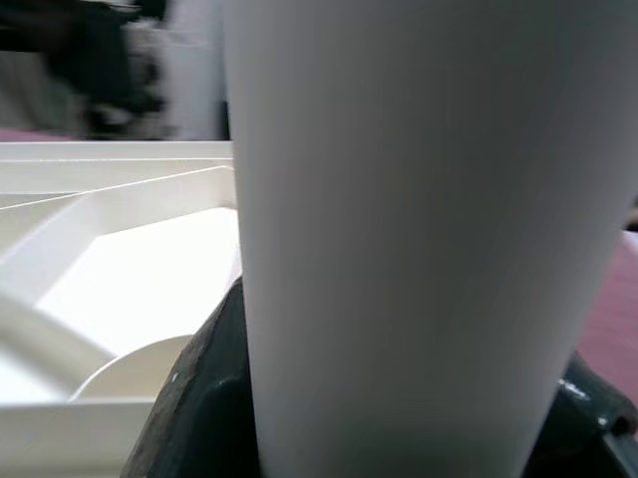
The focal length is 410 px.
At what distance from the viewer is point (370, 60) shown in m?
0.039

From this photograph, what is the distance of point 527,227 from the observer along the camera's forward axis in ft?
0.147

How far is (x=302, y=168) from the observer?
0.155 ft

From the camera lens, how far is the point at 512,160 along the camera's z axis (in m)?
0.042

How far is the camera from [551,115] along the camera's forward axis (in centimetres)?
4.0

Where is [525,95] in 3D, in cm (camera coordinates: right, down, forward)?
(2.0, -1.3, 3.9)

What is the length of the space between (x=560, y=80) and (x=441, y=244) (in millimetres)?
20

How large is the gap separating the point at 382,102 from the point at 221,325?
0.151ft

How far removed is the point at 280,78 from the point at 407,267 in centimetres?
2.6

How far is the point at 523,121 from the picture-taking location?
40 millimetres

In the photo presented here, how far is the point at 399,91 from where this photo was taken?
40 millimetres

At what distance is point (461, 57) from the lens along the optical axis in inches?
1.50

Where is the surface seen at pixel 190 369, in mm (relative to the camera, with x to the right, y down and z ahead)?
(-20, 21, 61)

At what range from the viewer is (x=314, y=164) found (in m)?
0.046

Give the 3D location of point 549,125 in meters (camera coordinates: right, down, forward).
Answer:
(0.023, -0.011, 0.040)
